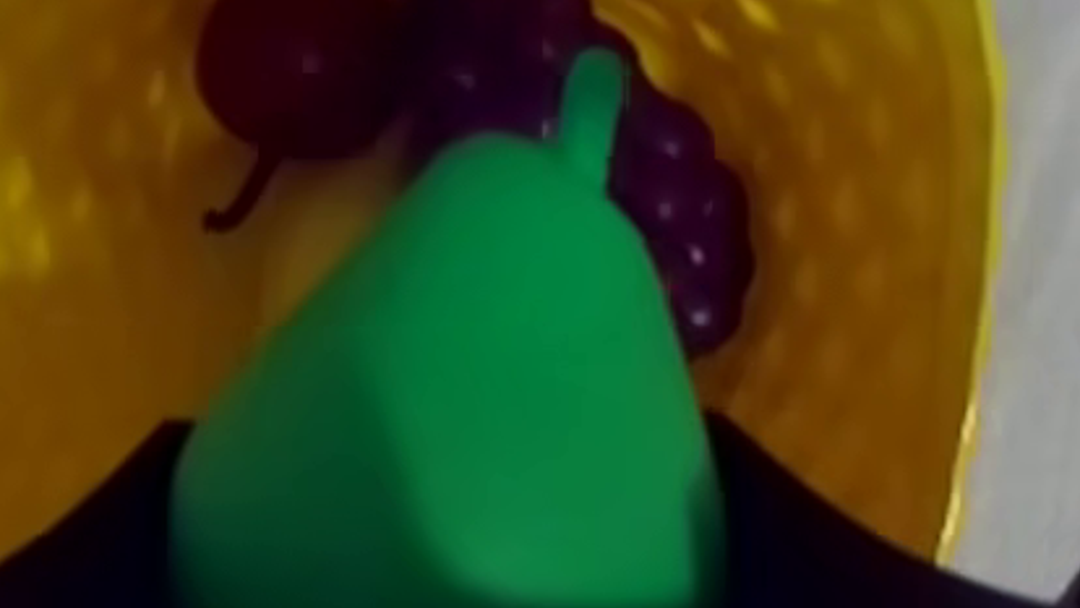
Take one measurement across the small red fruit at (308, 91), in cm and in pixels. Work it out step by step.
Physical size ≈ 4.7 cm
Edges: (202, 91), (392, 91)
Apparent size = 392 - 202 = 190 px
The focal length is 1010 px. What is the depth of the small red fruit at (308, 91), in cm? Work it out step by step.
Distance from the camera = focal length * physical size / apparent size = 1010 * 4.7 / 190 = 25.0 cm
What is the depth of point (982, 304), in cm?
15.3
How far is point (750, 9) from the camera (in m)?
0.22
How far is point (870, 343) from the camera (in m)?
0.18
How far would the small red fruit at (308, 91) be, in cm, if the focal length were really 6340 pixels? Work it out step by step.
Distance from the camera = focal length * physical size / apparent size = 6340 * 4.7 / 190 = 156.8 cm
